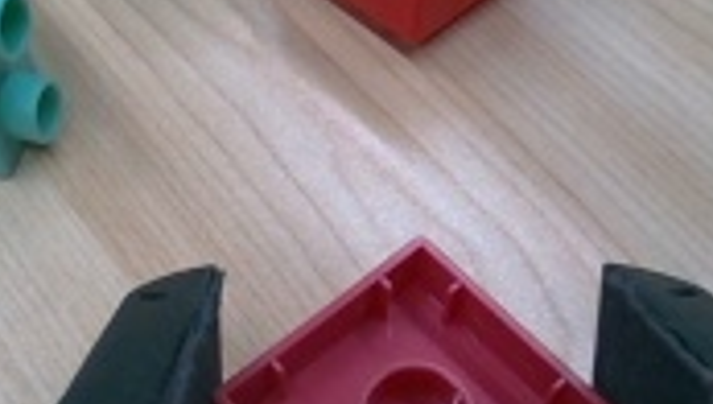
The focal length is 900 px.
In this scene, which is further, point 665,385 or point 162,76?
point 162,76

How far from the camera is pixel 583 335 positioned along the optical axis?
11.6 centimetres

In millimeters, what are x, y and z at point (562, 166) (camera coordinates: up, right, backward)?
(5, 30, -132)

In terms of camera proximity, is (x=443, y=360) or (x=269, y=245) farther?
(x=269, y=245)

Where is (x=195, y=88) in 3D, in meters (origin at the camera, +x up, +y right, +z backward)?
(0.017, -0.025, -0.139)

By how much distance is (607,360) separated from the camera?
90 mm

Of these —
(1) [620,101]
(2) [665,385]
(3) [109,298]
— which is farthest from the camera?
(1) [620,101]

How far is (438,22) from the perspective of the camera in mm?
141

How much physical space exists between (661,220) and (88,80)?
8.8cm

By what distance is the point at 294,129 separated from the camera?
0.135 metres

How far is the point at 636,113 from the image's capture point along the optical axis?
0.138 m

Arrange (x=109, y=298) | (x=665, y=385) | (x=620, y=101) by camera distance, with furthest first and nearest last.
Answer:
(x=620, y=101), (x=109, y=298), (x=665, y=385)

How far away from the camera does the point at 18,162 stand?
13.0 cm

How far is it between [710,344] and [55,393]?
0.077 metres

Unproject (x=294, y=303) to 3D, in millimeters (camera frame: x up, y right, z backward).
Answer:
(-13, -8, -118)

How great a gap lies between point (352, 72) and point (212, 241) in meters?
0.037

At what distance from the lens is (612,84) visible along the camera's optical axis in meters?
0.141

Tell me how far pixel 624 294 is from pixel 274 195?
0.185 feet

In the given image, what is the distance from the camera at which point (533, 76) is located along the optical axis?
14.2 cm

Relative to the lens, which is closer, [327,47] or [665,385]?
[665,385]

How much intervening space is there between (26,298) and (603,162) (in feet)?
0.273

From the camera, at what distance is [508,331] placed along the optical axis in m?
0.090
